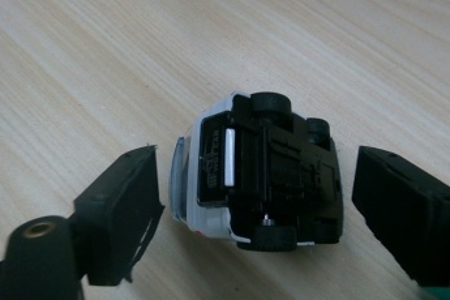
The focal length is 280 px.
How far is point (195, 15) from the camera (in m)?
0.148
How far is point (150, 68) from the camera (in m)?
0.138
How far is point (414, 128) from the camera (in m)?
0.129
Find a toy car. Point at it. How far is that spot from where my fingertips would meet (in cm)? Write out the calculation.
Where the fingertips would meet: at (254, 159), depth ≈ 11.2 cm
Toy car: at (256, 187), depth ≈ 7.6 cm
Ahead = object depth − fingertip depth = 7.6 − 11.2 = -3.6 cm
Right of the fingertips ≈ -0.2 cm
Down from the fingertips ≈ 0.5 cm
Distance = √(ahead² + right² + down²) = √((-3.6)² + (-0.2)² + 0.5²) = 3.6 cm
